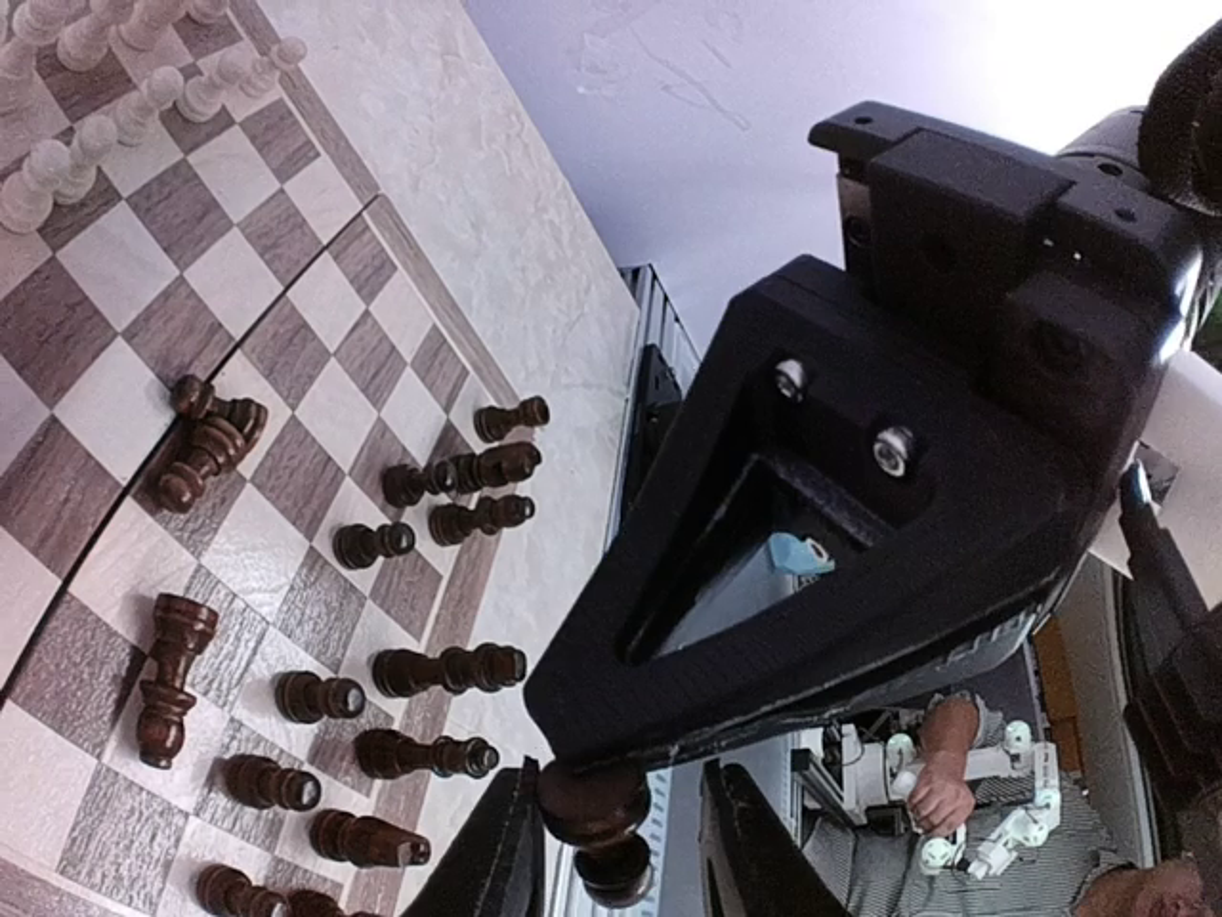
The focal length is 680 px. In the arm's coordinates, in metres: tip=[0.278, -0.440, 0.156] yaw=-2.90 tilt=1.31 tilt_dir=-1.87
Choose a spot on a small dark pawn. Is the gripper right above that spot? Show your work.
Small dark pawn: at (226, 889)
Where the gripper would land: (210, 767)
Error right in the picture ≈ 0.002 m
Error up in the picture ≈ -0.032 m
Picture right, in the arm's axes = (cos(yaw), sin(yaw)) = (cos(-2.90), sin(-2.90)) = (-0.971, -0.239)
Picture up, in the arm's axes = (-sin(yaw), cos(yaw)) = (0.239, -0.971)
Move = error right × picture right + error up × picture up = 0.002 × (-0.971, -0.239) + (-0.032) × (0.239, -0.971) = (-0.010, 0.031) m
Target = tip + move = (0.278, -0.440) + (-0.010, 0.031) = (0.268, -0.409) m
Length of the move = √((-0.010)² + 0.031²) = 0.033 m
Lined up (within 0.02 m)? 0.033 ≥ 0.02, so no
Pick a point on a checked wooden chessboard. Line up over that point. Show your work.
Checked wooden chessboard: at (231, 256)
Where the gripper would land: (210, 767)
Error right in the picture ≈ -0.039 m, ignoring height (the point only appears right of the landing spot because of the viewpoint)
Error up in the picture ≈ 0.147 m
Picture right, in the arm's axes = (cos(yaw), sin(yaw)) = (cos(-2.90), sin(-2.90)) = (-0.971, -0.239)
Picture up, in the arm's axes = (-sin(yaw), cos(yaw)) = (0.239, -0.971)
Move = error right × picture right + error up × picture up = -0.039 × (-0.971, -0.239) + 0.147 × (0.239, -0.971) = (0.073, -0.133) m
Target = tip + move = (0.278, -0.440) + (0.073, -0.133) = (0.351, -0.573) m
Length of the move = √(0.073² + (-0.133)²) = 0.152 m
Lined up before moving (within 0.02 m)? 0.152 ≥ 0.02, so no
